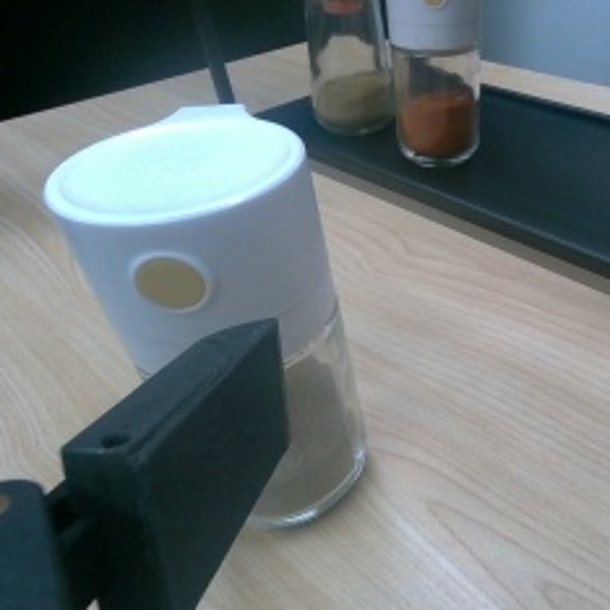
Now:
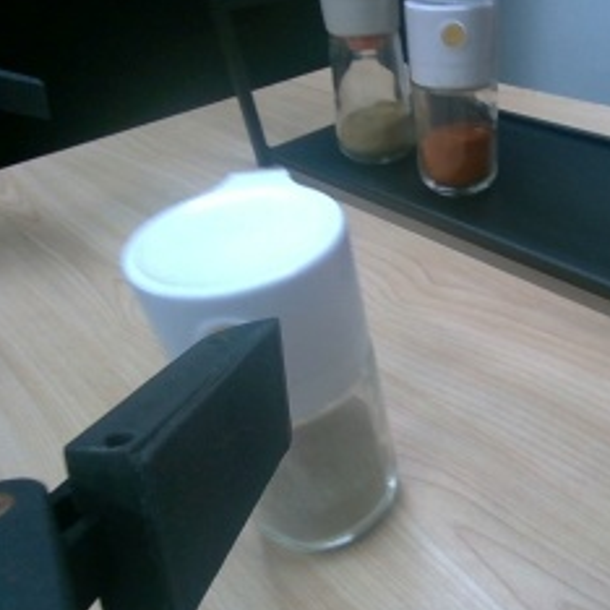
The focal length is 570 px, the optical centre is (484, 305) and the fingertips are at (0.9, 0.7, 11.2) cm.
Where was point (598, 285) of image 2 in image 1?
[583, 257]
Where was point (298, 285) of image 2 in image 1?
[248, 213]
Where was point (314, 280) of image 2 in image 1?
[266, 208]
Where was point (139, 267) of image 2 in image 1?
[64, 195]
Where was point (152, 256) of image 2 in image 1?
[80, 185]
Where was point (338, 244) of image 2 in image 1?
[296, 174]
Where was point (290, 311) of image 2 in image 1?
[238, 245]
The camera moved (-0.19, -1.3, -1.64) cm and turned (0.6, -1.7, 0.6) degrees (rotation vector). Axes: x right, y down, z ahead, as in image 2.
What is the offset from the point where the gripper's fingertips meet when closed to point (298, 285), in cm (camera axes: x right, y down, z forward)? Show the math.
Match in image 1: (248, 213)
Lens distortion: small
Without the rotation = (248, 213) rotated by (-0.6, 1.7, -0.6) degrees = (267, 223)
Disparity in y = 223 - 285 = -62 px
Pixels from centre = 223 - 305 = -82 px
Depth = (focal length * move down - pixels from centre * move ahead) / disparity = (570 * (-1.3) - (-82) * (-1.64)) / (-62) = (-741 - 134.48) / (-62) = -875.48 / (-62) = 14.1 cm
Right of the camera = (x - centre x) * depth / focal length = (298 - 484) * 14.1 / 570 = -4.6 cm
Down from the camera = (y - centre y) * depth / focal length = (285 - 305) * 14.1 / 570 = -0.5 cm
From the fingertips = (right, down, depth) - fingertips = (-4.6, -0.5, 14.1) - (0.9, 0.7, 11.2) = (-5.5, -1.2, 2.9) cm
Would closing now pinch that exact spot? no
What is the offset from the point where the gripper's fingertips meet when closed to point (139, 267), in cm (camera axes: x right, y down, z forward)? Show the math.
Match in image 1: (64, 195)
Lens distortion: small
Without the rotation = (64, 195) rotated by (-0.6, 1.7, -0.6) degrees = (89, 208)
Disparity in y = 208 - 267 = -59 px
Pixels from centre = 208 - 305 = -97 px
Depth = (focal length * move down - pixels from centre * move ahead) / disparity = (570 * (-1.3) - (-97) * (-1.64)) / (-59) = (-741 - 159.08) / (-59) = -900.08 / (-59) = 15.3 cm
Right of the camera = (x - centre x) * depth / focal length = (139 - 484) * 15.3 / 570 = -9.3 cm
Down from the camera = (y - centre y) * depth / focal length = (267 - 305) * 15.3 / 570 = -1.0 cm
From the fingertips = (right, down, depth) - fingertips = (-9.3, -1.0, 15.3) - (0.9, 0.7, 11.2) = (-10.2, -1.7, 4.1) cm
Would closing now pinch that exact spot? no
